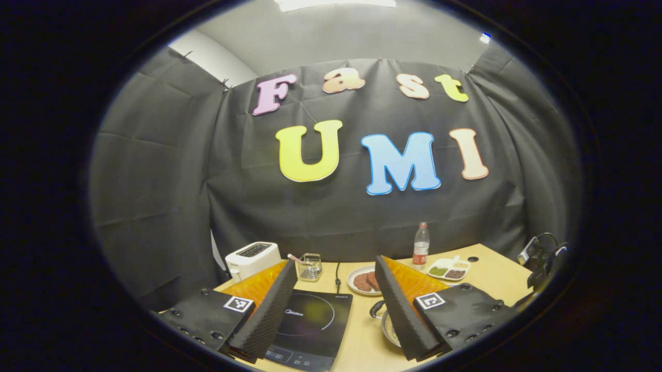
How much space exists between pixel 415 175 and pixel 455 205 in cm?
28.4

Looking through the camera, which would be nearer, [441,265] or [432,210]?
[441,265]

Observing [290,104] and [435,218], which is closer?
[435,218]

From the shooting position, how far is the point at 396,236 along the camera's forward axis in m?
0.73

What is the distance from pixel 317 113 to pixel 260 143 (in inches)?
14.69

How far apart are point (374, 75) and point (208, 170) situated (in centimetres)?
127.8

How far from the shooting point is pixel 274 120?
0.86m

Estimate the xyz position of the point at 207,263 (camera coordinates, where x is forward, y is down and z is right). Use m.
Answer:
(0.679, 0.501, -0.731)

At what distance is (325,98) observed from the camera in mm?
830

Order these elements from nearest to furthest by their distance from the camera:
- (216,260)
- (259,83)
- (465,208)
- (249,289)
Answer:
(249,289), (465,208), (216,260), (259,83)

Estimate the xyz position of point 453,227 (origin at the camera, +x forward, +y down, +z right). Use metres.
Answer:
(0.648, 0.223, 0.620)

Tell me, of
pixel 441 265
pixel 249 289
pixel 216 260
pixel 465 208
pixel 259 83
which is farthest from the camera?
pixel 259 83

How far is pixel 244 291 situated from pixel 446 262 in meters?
0.77

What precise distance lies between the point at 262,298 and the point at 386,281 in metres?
0.09

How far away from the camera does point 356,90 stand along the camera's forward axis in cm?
80.1

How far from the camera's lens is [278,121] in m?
0.85

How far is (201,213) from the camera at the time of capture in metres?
0.75

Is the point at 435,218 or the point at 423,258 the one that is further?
the point at 435,218

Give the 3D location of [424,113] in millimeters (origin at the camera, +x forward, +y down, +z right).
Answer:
(739, -484, 530)

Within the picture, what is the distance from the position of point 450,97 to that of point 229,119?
152.9 centimetres

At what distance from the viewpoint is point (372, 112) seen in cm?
78.2

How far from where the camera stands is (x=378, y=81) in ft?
2.58

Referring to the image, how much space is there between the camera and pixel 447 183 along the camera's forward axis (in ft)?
2.24
